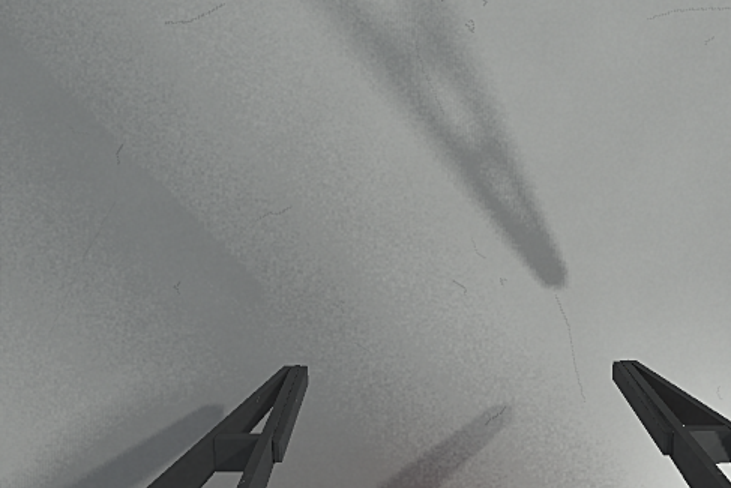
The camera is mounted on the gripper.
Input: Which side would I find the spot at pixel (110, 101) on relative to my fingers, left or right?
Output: left
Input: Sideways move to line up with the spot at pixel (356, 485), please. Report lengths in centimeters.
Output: 2.4 left
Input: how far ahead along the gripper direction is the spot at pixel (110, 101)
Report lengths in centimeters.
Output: 1.0
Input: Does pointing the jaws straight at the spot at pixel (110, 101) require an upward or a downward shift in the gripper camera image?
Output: up
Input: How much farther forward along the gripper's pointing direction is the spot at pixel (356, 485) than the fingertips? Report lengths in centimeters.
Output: 1.6
